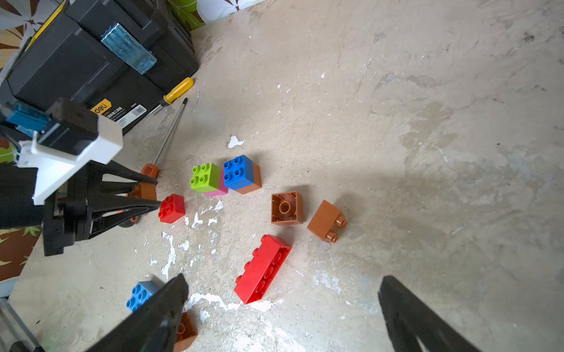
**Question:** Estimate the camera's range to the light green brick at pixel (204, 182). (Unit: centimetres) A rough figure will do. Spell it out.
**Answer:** Twenty-six centimetres.

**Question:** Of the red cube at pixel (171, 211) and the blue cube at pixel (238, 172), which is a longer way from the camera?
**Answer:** The red cube.

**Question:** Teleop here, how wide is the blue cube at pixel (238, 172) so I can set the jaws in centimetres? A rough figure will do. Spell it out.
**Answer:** Four centimetres.

